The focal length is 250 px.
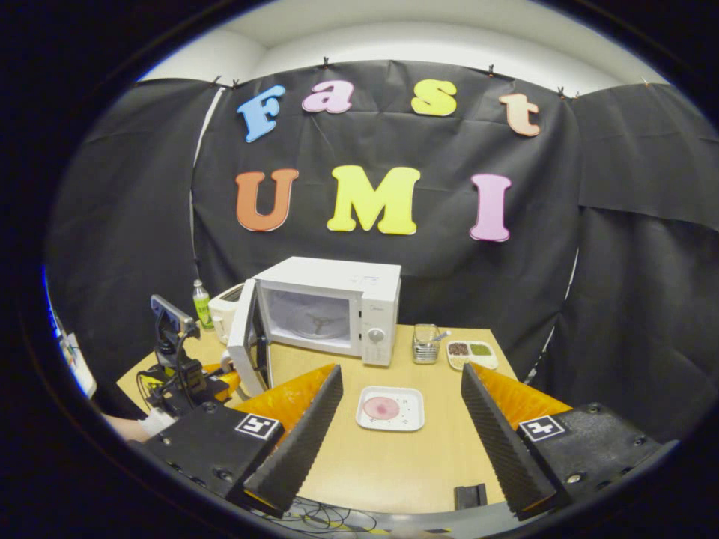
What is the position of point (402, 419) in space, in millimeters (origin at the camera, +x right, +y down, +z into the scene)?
(82, 387, 438)

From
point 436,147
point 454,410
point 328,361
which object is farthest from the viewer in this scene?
point 436,147

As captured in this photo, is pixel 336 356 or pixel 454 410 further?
pixel 336 356

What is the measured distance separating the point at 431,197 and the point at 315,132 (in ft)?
1.991

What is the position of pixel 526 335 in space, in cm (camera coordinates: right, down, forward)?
(82.4, 38.2, 94.6)

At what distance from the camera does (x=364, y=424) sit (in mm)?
427

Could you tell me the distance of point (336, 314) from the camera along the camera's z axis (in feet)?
2.591

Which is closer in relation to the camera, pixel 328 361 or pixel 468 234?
pixel 328 361

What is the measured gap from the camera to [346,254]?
1030 millimetres

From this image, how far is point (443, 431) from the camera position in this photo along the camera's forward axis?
0.385 metres

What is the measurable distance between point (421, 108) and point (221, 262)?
3.937 ft

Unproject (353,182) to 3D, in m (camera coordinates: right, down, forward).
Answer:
(-0.034, -0.410, 0.939)

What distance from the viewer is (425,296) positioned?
998 mm

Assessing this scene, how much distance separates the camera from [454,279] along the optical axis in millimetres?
955

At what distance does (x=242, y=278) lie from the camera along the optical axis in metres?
0.984

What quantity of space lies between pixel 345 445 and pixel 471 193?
1.039 meters

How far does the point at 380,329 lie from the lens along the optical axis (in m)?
0.596

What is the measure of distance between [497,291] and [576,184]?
0.723 meters

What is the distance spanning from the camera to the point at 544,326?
0.912m

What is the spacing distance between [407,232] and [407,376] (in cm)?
63.0

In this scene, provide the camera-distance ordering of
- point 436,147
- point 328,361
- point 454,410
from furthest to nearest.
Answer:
point 436,147
point 328,361
point 454,410

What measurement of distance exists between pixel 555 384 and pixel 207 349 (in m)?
1.551

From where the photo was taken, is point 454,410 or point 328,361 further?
point 328,361
